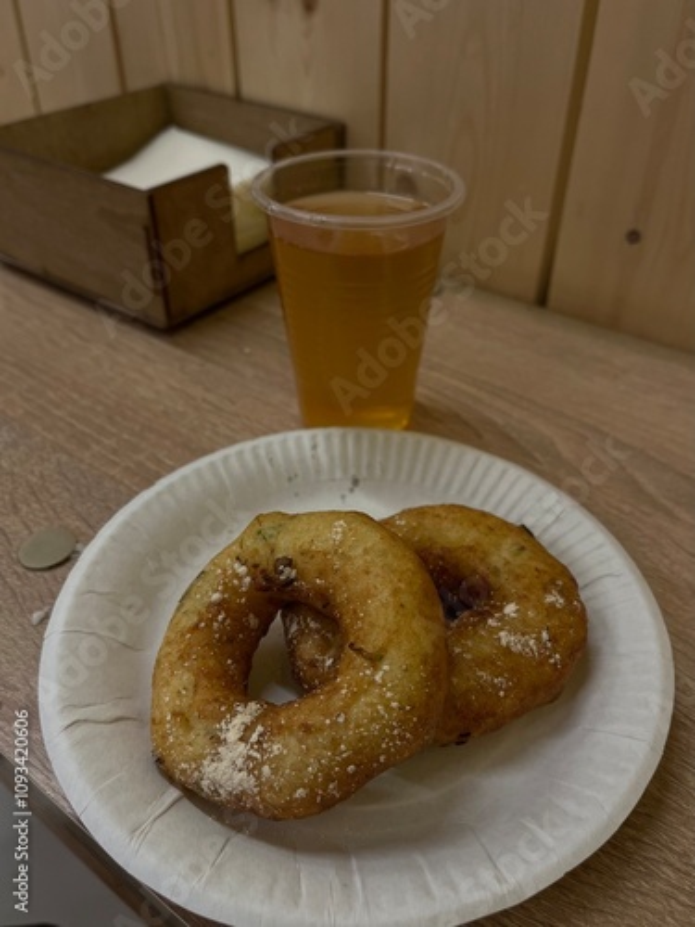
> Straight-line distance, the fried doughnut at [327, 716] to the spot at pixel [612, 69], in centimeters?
Estimated: 27.4 cm.
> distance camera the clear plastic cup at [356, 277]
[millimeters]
Maybe 402 mm.
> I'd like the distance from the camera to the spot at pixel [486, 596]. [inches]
It's about 14.0 in away.
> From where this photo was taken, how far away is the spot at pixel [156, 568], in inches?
Roughly 15.1 in.
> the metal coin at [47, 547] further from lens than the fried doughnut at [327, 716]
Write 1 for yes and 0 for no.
1
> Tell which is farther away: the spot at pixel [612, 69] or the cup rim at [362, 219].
The farther one is the spot at pixel [612, 69].
